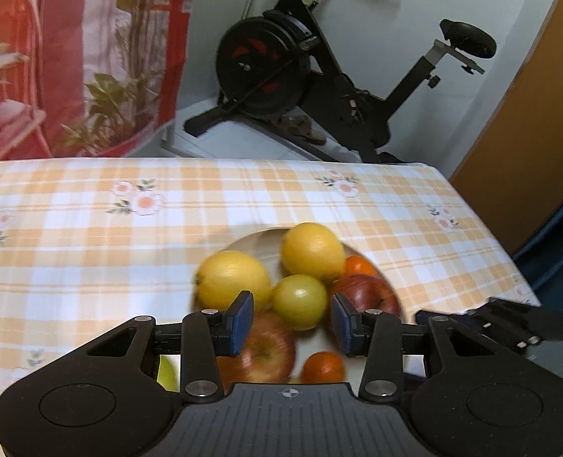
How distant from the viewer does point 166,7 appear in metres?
0.584

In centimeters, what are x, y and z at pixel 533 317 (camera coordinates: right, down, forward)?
(19.4, 6.9, 16.7)

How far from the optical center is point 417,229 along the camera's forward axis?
402 millimetres

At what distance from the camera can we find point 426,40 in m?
0.986

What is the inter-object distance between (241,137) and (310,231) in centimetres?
114.0

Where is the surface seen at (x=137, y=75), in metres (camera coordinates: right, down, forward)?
(-0.372, -0.391, 0.648)

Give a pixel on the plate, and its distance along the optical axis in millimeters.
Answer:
[257, 238], 287 millimeters

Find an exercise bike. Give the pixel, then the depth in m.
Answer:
[297, 73], 1.090 m

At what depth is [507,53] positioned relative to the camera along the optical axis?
829mm

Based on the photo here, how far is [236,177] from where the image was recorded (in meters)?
0.377

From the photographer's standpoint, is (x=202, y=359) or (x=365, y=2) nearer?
(x=202, y=359)

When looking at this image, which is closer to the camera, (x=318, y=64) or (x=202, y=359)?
(x=202, y=359)

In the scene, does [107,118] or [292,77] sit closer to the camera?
[107,118]

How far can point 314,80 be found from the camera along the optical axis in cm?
110.1

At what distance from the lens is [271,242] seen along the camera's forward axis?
0.964ft

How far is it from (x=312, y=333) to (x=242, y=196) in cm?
18.0

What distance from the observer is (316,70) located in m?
1.097

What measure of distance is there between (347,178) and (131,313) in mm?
344

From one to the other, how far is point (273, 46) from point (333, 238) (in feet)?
3.513
